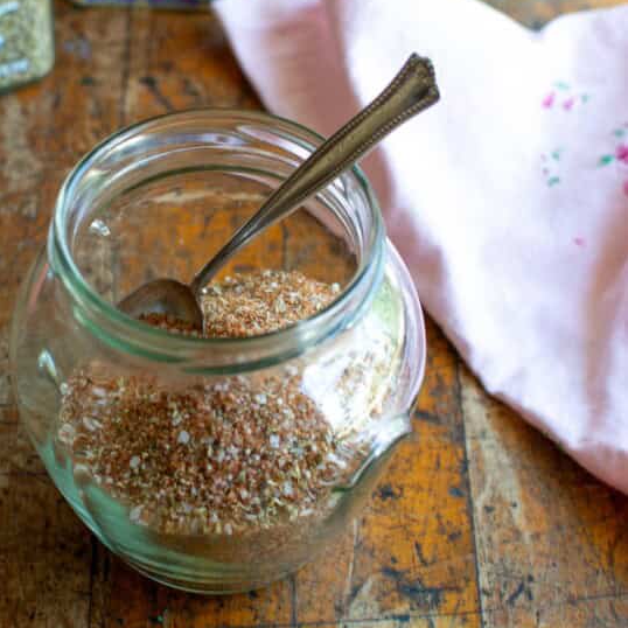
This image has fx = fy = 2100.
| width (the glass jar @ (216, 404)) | 0.101 m |
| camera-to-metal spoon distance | 0.527 m |
